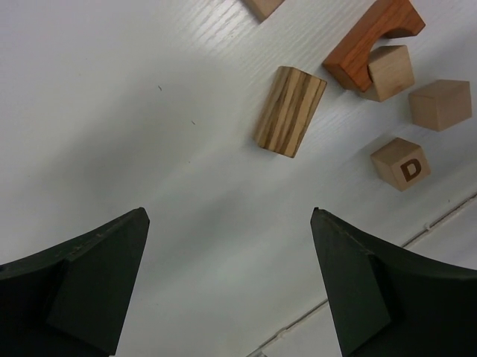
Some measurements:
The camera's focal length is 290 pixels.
If crop_x is updated from the tan block near (295,94)'s center x to the tan cube near (399,161)'s center x, does the crop move toward the left or right?
Right.

To make space for a caption beside the tan cube near (399,161), away from the tan block near (295,94), should the image be padded on the right or left edge?
Right.

